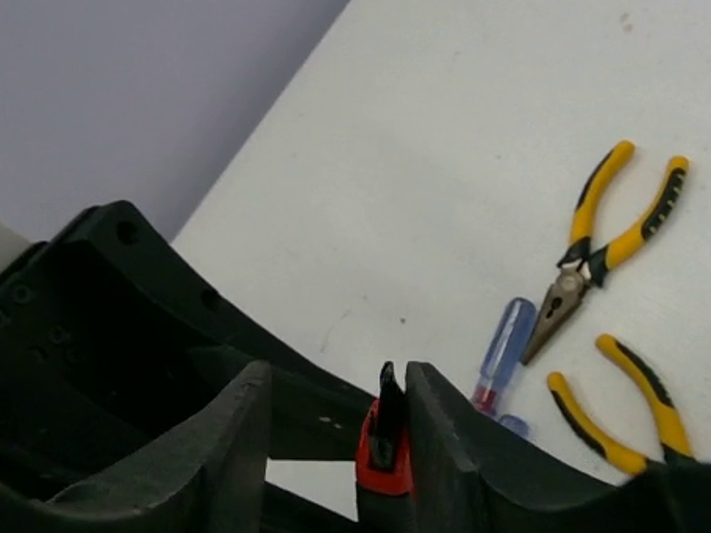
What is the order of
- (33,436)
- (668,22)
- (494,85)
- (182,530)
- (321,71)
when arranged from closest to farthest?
1. (182,530)
2. (33,436)
3. (668,22)
4. (494,85)
5. (321,71)

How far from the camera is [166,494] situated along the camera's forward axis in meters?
0.071

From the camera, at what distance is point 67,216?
0.646m

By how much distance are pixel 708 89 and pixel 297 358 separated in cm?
36.4

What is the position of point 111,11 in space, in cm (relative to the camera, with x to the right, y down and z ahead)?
(-23.0, -24.0, 57.6)

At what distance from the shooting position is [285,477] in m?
0.478

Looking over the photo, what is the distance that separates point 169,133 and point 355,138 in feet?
0.731

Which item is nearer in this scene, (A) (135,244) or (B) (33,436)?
(B) (33,436)

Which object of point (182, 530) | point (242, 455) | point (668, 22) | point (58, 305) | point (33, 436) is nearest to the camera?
point (182, 530)

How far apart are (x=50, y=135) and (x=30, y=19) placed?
10.7 centimetres

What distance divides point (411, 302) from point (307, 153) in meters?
0.209

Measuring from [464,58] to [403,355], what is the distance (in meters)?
0.264

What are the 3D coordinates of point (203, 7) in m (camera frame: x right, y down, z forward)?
(-0.153, -0.262, 0.621)

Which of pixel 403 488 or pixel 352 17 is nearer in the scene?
pixel 403 488

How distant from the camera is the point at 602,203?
1.375ft

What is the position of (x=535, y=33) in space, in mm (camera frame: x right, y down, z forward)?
(146, -189, 504)

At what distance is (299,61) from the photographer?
70.8 centimetres

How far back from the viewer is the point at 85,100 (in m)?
0.600

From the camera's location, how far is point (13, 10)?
1.739 ft

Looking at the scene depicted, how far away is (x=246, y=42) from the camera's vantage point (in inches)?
26.12

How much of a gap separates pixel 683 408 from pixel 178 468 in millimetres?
341

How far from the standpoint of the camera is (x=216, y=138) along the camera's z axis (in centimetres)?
69.9

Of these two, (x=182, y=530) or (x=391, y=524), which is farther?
(x=391, y=524)
